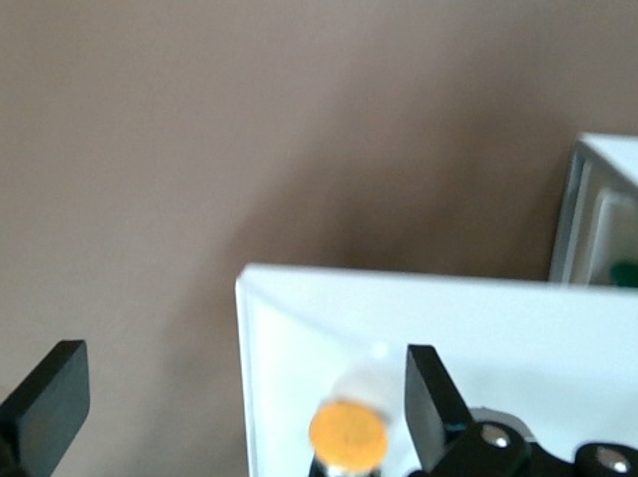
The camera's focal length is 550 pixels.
**Estimate the gripper-frame move that brings the fingertips to the orange cap.**
4.0 centimetres to the right, 8.5 centimetres down and 8.8 centimetres forward

